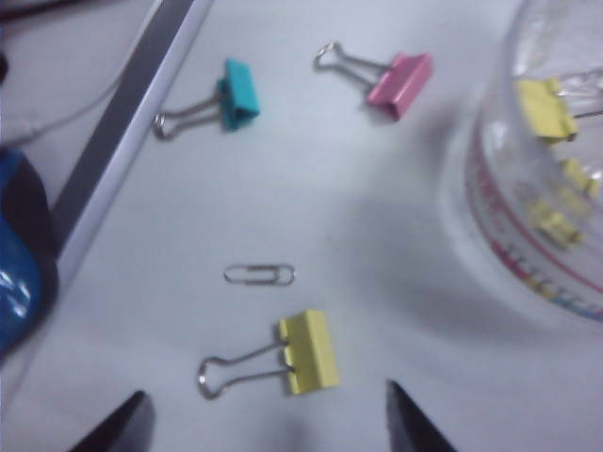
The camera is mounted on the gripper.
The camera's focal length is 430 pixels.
> From the wrist camera view, how far is the blue clip at pixel (x=236, y=93) from the fingertips (inches)? Round it. Number only.
5
> How close are the fingertips to the yellow binder clip at pixel (x=311, y=367), distance-wise (inches)? Round it. Number only.
2
> How far is the blue mouse from the end of the gripper fingers (inches)? Round it. Number only.
4
